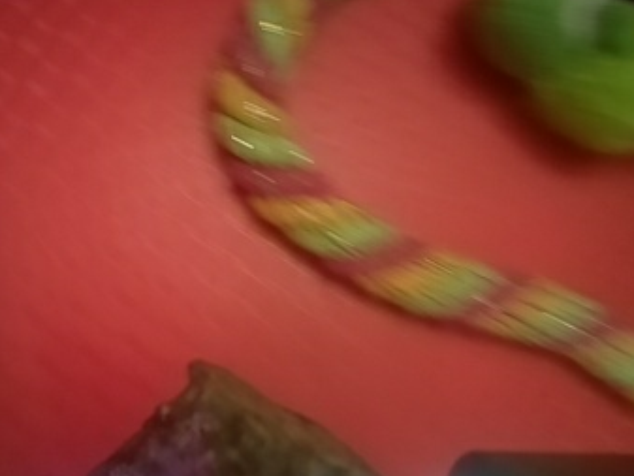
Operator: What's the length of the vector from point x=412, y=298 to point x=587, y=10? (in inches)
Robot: around 3.2 in
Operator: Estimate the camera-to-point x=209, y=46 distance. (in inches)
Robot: around 6.7 in
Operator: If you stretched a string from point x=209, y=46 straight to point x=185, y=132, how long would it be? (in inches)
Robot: around 1.0 in
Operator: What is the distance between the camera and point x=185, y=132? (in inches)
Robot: around 6.5 in
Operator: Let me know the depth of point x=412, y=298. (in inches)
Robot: around 6.5 in
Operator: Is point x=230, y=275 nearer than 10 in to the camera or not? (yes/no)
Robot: yes
